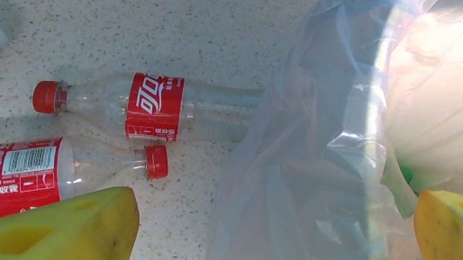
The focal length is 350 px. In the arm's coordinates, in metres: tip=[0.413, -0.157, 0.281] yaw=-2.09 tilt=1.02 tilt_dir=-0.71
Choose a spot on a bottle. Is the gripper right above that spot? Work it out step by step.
Bottle: pixel (139, 106)
Going straight down, the gripper lands at: (192, 256)
Offset right in the picture ≈ -0.064 m
Offset up in the picture ≈ 0.114 m
Picture right, in the arm's axes = (cos(yaw), sin(yaw)) = (cos(-2.09), sin(-2.09)) = (-0.496, -0.868)
Picture up, in the arm's axes = (-sin(yaw), cos(yaw)) = (0.868, -0.496)
Move = offset right × picture right + offset up × picture up = -0.064 × (-0.496, -0.868) + 0.114 × (0.868, -0.496) = (0.131, -0.001) m
Target = tip + move = (0.413, -0.157) + (0.131, -0.001) = (0.544, -0.158) m
Distance to move = √(0.131² + (-0.001)²) = 0.131 m
Lined up (within 0.02 m)? 0.131 ≥ 0.02, so no
